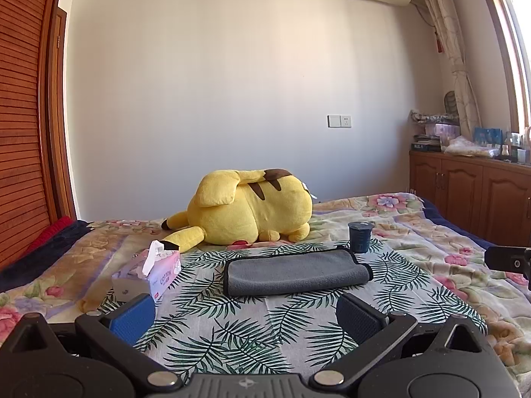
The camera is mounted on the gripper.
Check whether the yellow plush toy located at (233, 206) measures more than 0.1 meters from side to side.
yes
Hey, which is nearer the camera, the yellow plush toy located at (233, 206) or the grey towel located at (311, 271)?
The grey towel, I think.
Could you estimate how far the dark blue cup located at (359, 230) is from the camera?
Roughly 61.2 centimeters.
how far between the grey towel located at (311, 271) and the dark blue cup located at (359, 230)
It's about 17.5 centimeters.
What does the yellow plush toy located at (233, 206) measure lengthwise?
Maybe 43.1 centimeters.
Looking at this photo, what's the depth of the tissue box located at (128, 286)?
About 45.5 centimeters.
